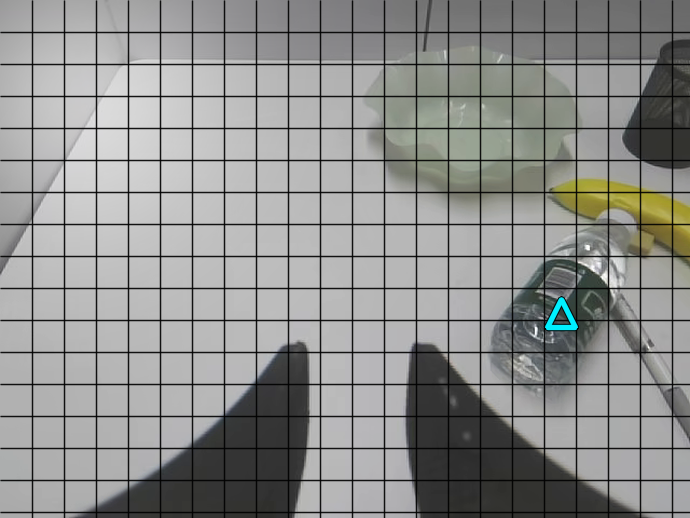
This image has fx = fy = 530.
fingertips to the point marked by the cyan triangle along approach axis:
22 centimetres
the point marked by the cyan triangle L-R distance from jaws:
14 centimetres right
